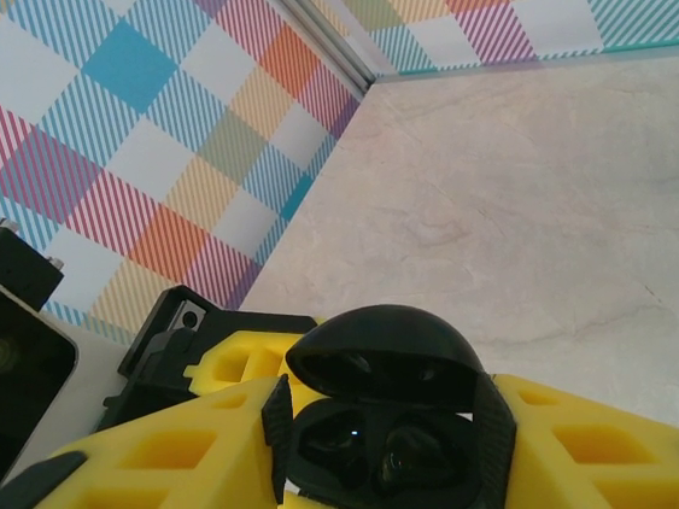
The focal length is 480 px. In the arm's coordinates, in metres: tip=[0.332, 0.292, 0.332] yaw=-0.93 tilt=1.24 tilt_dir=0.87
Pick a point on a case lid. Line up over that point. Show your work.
Case lid: pixel (386, 352)
Going straight down, the gripper lands at: (408, 413)
Offset right in the image ≈ 0.004 m
Offset up in the image ≈ 0.008 m
Image right, in the arm's axes = (cos(yaw), sin(yaw)) = (cos(-0.93), sin(-0.93)) = (0.598, -0.802)
Image up, in the arm's axes = (-sin(yaw), cos(yaw)) = (0.802, 0.598)
Move = offset right · image right + offset up · image up = 0.004 · (0.598, -0.802) + 0.008 · (0.802, 0.598) = (0.009, 0.002) m
New position = tip + move = (0.332, 0.292) + (0.009, 0.002) = (0.341, 0.294) m
Distance to move = √(0.009² + 0.002²) = 0.009 m
Already lined up (within 0.02 m)? 0.009 < 0.02, so yes
